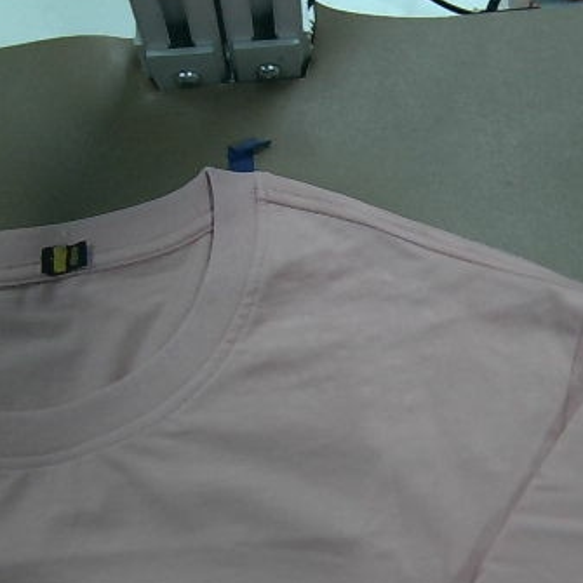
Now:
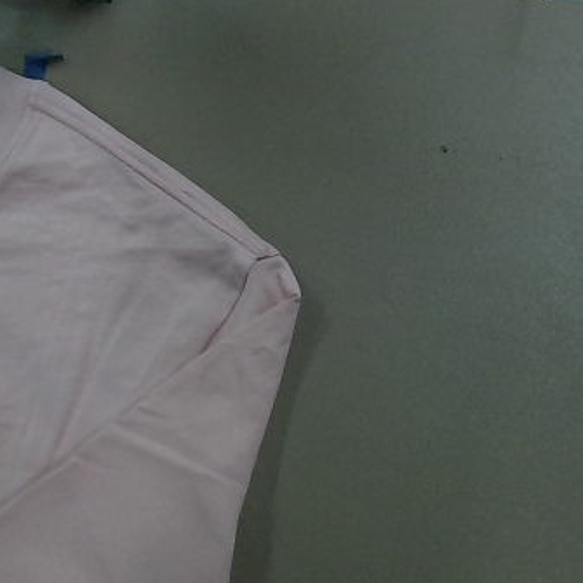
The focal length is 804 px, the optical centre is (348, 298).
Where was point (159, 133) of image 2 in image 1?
[409, 197]
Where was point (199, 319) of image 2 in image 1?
[544, 376]
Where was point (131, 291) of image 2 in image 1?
[457, 367]
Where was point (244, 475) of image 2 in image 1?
out of view
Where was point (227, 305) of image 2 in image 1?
[567, 354]
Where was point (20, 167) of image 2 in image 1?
[274, 268]
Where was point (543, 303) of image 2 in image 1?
out of view
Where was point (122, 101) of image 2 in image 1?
[355, 174]
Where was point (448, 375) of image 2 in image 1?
out of view
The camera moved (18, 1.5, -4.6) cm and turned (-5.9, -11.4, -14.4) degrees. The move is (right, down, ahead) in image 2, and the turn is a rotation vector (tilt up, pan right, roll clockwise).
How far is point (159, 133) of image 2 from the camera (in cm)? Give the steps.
In image 1: (409, 197)
Lens distortion: small
Corrected for the turn = (409, 197) rotated by (5.9, 11.4, 14.4) degrees = (611, 147)
Disparity in x = 611 - 159 = 452 px
Pixels from centre = 611 - 348 = 263 px
Depth = (focal length * move right - pixels from centre * move ahead) / disparity = (804 * 18 - 263 * (-4.6)) / 452 = (14472 - (-1209.8)) / 452 = 15681.8 / 452 = 34.7 cm
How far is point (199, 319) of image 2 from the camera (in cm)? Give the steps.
In image 1: (544, 376)
Lens distortion: small
Corrected for the turn = (544, 376) rotated by (5.9, 11.4, 14.4) degrees = (703, 366)
Disparity in x = 703 - 199 = 504 px
Pixels from centre = 703 - 348 = 355 px
Depth = (focal length * move right - pixels from centre * move ahead) / disparity = (804 * 18 - 355 * (-4.6)) / 504 = (14472 - (-1633)) / 504 = 16105 / 504 = 32.0 cm
